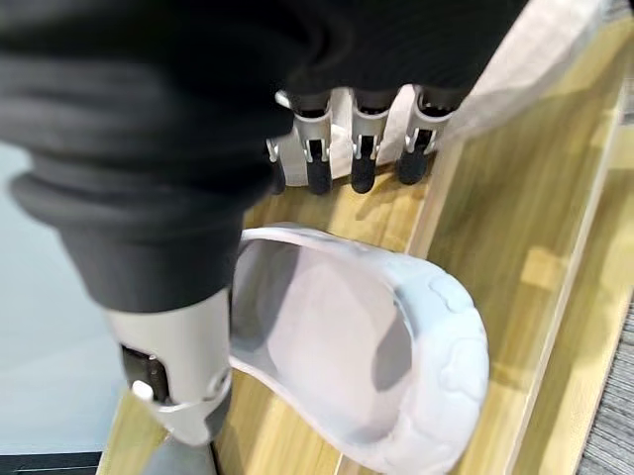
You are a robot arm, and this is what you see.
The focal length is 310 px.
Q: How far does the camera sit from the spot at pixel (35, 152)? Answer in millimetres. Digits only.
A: 48
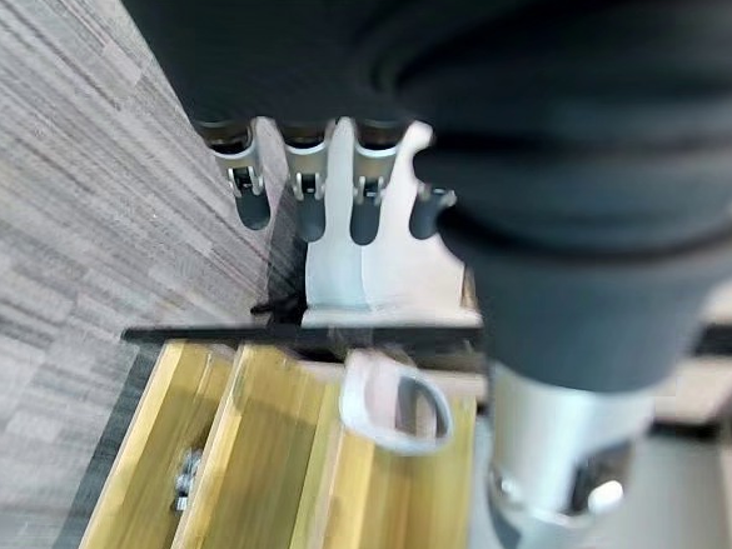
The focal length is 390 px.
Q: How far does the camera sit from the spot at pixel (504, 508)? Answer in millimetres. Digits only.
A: 78
